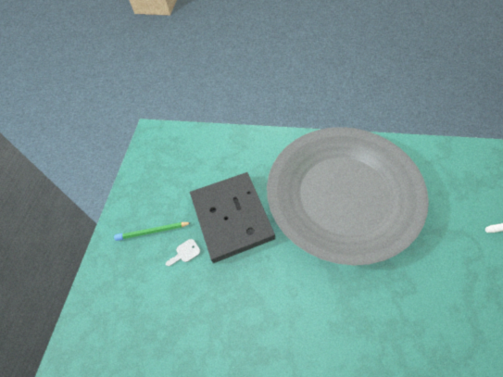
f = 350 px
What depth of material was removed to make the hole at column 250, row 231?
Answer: Approximately 0.5 cm.
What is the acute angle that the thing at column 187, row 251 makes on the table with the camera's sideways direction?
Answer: Approximately 34°.
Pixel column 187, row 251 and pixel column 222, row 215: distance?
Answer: Approximately 6.7 cm.
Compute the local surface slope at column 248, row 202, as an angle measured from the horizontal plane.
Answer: Approximately 0°.
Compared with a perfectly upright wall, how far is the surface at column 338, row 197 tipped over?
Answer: Approximately 90°.
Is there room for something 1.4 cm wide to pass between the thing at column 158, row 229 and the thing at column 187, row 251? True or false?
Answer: True.
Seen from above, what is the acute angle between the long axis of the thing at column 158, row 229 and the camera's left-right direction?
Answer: Approximately 10°.
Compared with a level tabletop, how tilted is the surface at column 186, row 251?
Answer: Approximately 1°.
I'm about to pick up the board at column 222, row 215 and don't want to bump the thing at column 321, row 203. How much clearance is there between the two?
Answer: Approximately 0.9 cm.
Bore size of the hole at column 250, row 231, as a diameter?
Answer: Approximately 1.2 cm.
